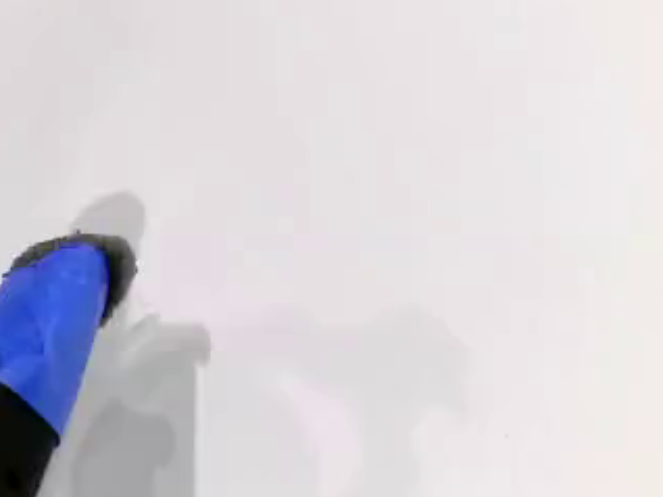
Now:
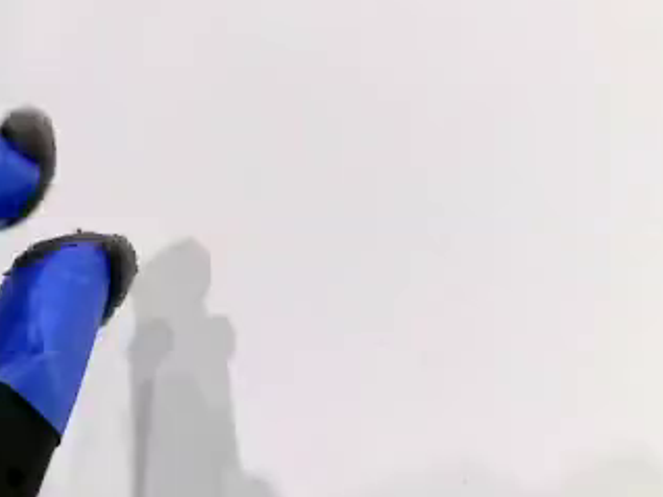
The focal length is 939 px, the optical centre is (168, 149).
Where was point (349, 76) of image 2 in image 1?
[610, 127]
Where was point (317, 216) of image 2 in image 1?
[506, 265]
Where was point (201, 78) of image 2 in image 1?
[416, 35]
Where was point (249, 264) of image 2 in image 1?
[400, 273]
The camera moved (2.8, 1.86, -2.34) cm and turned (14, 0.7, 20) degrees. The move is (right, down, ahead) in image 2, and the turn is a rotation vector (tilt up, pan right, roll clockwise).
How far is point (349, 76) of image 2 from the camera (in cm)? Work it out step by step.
Same point in image 1: (610, 127)
Lens distortion: small
Without the rotation = (610, 127) rotated by (-14, -0.7, -20) degrees = (604, 204)
Disparity in x = 604 - 349 = 255 px
Pixels from centre = 604 - 168 = 436 px
Depth = (focal length * move right - pixels from centre * move ahead) / disparity = (939 * 2.8 - 436 * (-2.34)) / 255 = (2629.2 - (-1020.24)) / 255 = 3649.44 / 255 = 14.3 cm
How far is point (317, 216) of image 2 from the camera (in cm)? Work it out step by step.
Same point in image 1: (506, 265)
Lens distortion: small
Without the rotation = (506, 265) rotated by (-14, -0.7, -20) degrees = (569, 374)
Disparity in x = 569 - 317 = 252 px
Pixels from centre = 569 - 168 = 401 px
Depth = (focal length * move right - pixels from centre * move ahead) / disparity = (939 * 2.8 - 401 * (-2.34)) / 252 = (2629.2 - (-938.34)) / 252 = 3567.54 / 252 = 14.2 cm
